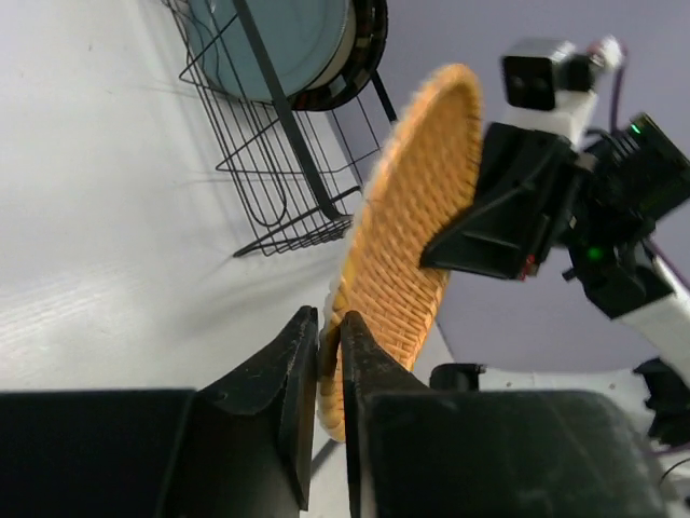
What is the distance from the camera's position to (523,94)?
28.3 centimetres

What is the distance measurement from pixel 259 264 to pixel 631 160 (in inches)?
15.36

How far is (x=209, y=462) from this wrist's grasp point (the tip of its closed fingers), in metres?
0.104

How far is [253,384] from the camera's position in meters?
0.078

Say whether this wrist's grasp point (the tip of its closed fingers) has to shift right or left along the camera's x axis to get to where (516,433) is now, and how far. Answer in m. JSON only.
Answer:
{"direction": "right", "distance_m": 0.019}

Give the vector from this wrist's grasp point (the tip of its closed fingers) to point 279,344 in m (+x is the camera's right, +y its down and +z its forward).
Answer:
(-0.011, 0.003, -0.046)

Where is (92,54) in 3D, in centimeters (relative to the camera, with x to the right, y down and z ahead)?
(-26.0, -21.4, 42.3)

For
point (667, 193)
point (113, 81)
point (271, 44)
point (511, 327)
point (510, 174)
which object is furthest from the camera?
point (511, 327)

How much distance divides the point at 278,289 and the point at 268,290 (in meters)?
0.017

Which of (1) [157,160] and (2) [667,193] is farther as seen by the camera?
(1) [157,160]

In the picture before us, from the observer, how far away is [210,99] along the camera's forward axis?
21.69 inches

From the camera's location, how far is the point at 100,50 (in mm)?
435

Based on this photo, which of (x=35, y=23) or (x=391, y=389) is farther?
(x=35, y=23)

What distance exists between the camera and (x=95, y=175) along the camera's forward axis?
37.9 centimetres

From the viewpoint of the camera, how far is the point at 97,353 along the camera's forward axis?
329mm

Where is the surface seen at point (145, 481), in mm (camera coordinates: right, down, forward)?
(-15, 16, 32)

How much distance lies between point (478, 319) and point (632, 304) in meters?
0.485

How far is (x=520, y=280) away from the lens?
28.5 cm

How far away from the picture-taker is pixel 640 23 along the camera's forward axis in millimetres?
617

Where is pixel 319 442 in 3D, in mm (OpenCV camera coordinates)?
(-33, 208, 493)

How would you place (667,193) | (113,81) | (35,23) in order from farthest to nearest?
(113,81)
(35,23)
(667,193)

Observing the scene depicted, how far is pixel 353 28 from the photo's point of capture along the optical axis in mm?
537

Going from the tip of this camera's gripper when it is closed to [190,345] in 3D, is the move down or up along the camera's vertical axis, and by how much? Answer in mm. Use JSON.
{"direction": "down", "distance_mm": 60}

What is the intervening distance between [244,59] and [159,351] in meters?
0.373

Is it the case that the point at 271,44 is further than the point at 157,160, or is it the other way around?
the point at 271,44

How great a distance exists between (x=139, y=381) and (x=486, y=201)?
1.005 ft

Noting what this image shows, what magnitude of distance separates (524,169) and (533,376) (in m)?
0.429
